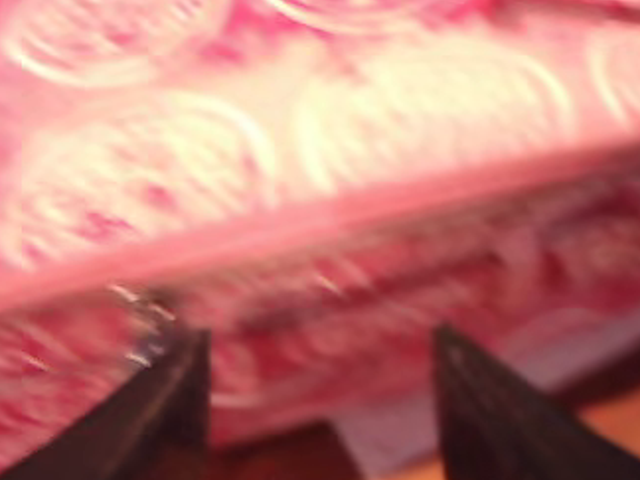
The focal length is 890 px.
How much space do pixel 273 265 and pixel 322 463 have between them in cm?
7.6

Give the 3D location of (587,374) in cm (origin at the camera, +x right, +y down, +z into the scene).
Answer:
(6.7, 3.3, 23.1)

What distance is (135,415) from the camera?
0.342 feet

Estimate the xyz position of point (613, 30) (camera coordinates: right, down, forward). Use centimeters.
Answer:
(6.3, -4.5, 19.1)

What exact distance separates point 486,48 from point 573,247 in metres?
0.05

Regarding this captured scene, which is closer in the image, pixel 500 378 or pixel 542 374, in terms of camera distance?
pixel 500 378

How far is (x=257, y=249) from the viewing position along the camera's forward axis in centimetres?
16.5

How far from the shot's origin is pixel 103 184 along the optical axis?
0.559 ft

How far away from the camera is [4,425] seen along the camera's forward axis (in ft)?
0.62

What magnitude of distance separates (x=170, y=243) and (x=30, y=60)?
2.64 inches

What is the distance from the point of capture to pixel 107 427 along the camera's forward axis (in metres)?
0.10

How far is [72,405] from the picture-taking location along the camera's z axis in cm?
18.8

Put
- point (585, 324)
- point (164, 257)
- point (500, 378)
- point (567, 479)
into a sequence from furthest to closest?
point (585, 324), point (164, 257), point (500, 378), point (567, 479)

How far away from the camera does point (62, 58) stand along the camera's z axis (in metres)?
0.20

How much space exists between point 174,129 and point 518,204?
0.07 m

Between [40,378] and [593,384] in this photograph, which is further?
[593,384]

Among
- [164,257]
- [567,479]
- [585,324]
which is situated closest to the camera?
[567,479]

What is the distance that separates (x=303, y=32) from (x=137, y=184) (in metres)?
0.05

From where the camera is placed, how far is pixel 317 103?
0.592ft

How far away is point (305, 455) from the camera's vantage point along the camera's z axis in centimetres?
22.8

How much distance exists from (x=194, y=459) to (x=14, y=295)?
55mm

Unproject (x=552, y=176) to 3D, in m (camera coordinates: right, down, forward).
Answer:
(0.044, -0.012, 0.172)
